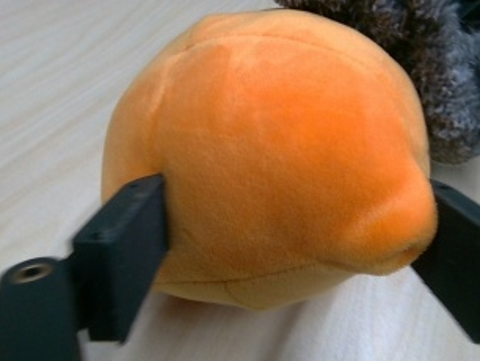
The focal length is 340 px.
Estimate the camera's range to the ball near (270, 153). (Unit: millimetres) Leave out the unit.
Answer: 74
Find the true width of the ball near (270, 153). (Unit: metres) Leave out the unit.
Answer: 0.091
